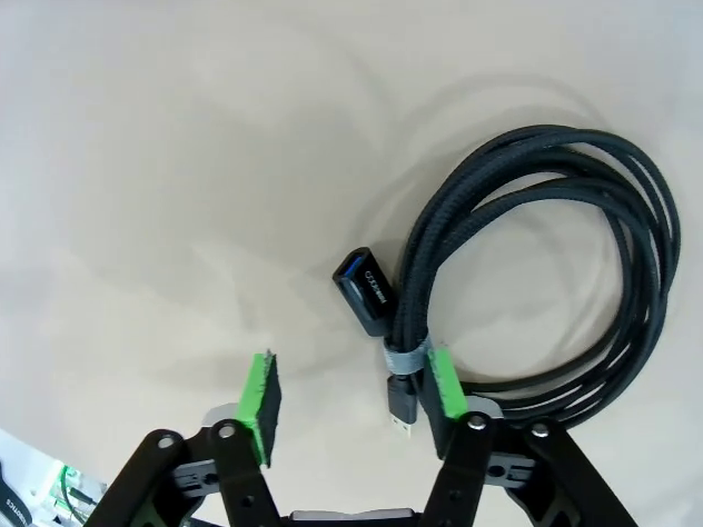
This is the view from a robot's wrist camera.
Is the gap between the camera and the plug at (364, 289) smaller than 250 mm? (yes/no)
yes

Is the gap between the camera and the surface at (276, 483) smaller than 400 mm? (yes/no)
yes

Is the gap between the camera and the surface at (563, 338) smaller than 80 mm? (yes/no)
no

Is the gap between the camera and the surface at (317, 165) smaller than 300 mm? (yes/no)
yes

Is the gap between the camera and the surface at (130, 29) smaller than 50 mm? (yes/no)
no

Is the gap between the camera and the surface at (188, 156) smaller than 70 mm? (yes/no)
no

